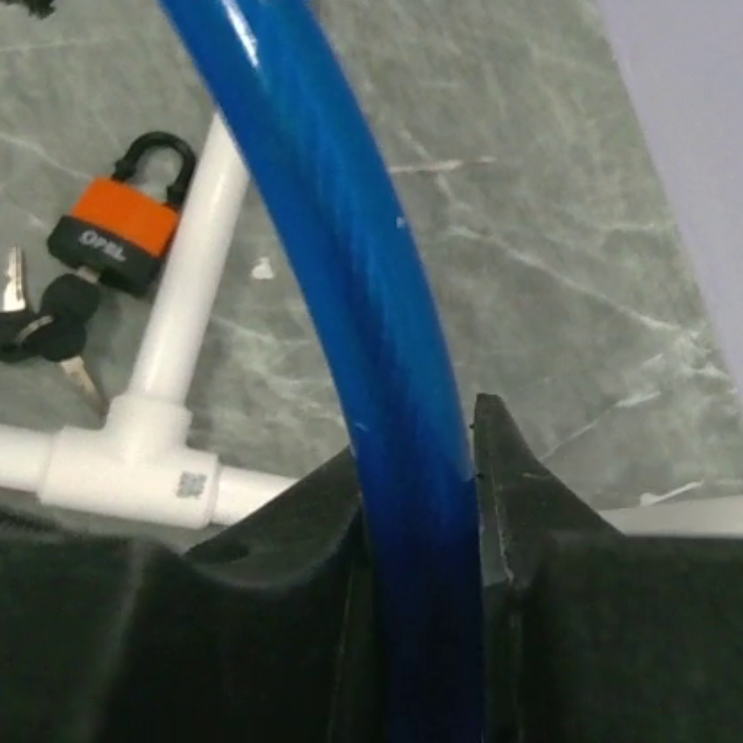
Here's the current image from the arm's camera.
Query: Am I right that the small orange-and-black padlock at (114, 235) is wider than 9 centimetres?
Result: no
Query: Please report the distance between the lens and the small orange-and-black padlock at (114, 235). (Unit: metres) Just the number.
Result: 0.348
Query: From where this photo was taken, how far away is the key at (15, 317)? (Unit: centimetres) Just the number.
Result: 33.8
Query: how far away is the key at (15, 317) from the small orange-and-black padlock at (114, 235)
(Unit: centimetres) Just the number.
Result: 5.5
